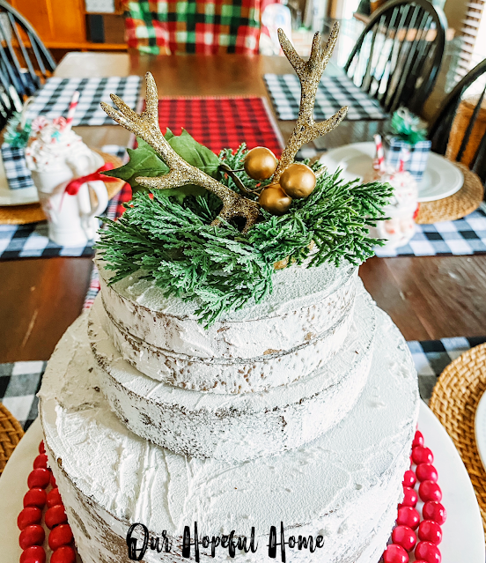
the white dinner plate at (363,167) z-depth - 1417 millimeters.
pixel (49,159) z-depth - 1242 millimeters.
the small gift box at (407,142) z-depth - 1373 millimeters.
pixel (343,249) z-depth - 834 millimeters.
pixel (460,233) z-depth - 1345 millimeters.
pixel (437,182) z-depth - 1432 millimeters.
